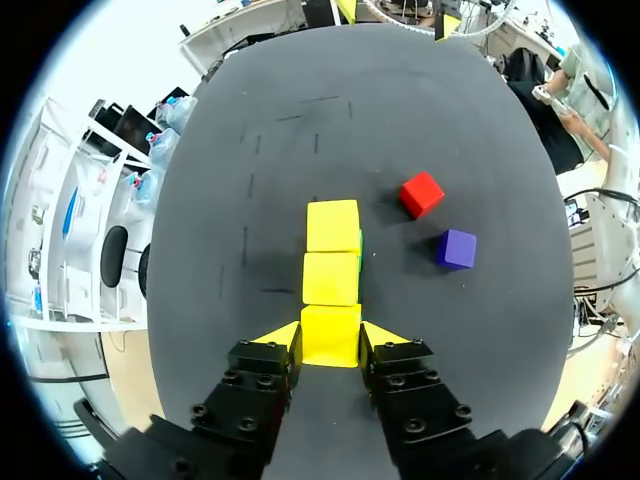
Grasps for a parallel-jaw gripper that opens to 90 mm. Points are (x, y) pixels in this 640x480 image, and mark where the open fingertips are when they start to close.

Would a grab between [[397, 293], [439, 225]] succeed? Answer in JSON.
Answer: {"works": false, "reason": "slips"}

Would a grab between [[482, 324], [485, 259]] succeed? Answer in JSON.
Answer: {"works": false, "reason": "misses"}

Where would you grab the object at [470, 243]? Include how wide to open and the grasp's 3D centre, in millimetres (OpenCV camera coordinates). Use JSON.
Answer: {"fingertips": [[421, 248], [478, 255]], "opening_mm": 67, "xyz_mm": [121, 8, 184]}

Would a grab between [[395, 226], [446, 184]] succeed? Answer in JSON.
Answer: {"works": true}

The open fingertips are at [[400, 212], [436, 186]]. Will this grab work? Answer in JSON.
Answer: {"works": true}

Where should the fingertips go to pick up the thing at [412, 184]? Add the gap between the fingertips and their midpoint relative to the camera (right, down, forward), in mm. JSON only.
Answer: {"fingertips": [[406, 179], [432, 219]], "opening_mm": 51, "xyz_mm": [93, -47, 201]}

